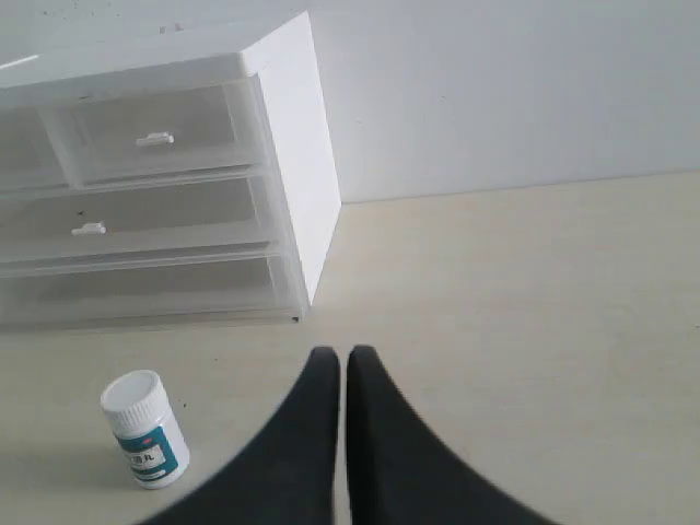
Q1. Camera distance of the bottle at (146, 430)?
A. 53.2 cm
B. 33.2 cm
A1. B.

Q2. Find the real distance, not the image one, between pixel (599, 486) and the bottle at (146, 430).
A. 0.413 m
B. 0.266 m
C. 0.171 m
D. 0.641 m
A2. B.

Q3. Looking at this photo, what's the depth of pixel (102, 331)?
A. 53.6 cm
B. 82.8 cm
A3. A.

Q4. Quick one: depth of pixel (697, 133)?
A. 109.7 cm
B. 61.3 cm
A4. B.

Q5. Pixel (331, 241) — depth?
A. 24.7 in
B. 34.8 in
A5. A.

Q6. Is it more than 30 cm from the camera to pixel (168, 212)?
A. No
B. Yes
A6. B.

